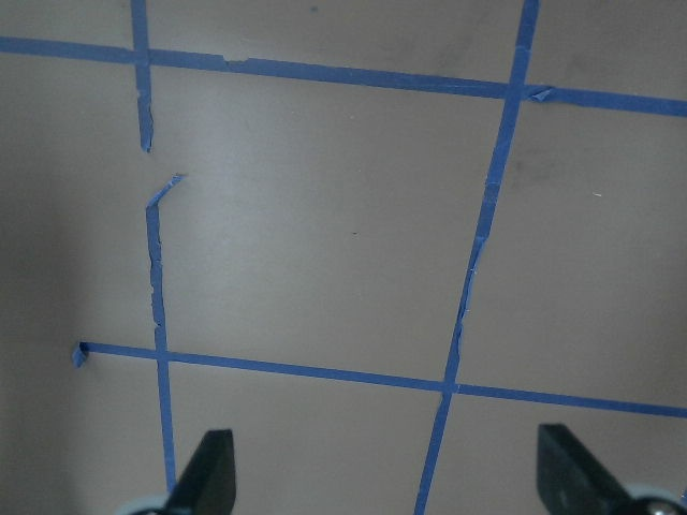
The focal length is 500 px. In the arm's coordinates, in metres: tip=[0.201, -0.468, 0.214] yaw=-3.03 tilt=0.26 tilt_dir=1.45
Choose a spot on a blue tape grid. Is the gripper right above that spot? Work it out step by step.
Blue tape grid: at (144, 56)
Spot straight below the gripper: (381, 233)
Gap right in the image ≈ -0.154 m
Gap up in the image ≈ 0.125 m
Image right, in the arm's axes = (cos(yaw), sin(yaw)) = (cos(-3.03), sin(-3.03)) = (-0.994, -0.111)
Image up, in the arm's axes = (-sin(yaw), cos(yaw)) = (0.111, -0.994)
Move = gap right * image right + gap up * image up = -0.154 * (-0.994, -0.111) + 0.125 * (0.111, -0.994) = (0.167, -0.107) m
Target = tip + move = (0.201, -0.468) + (0.167, -0.107) = (0.368, -0.575) m
Distance to move = sqrt(0.167^2 + (-0.107)^2) = 0.198 m
Lined up (within 0.02 m)? 0.198 >= 0.02, so no
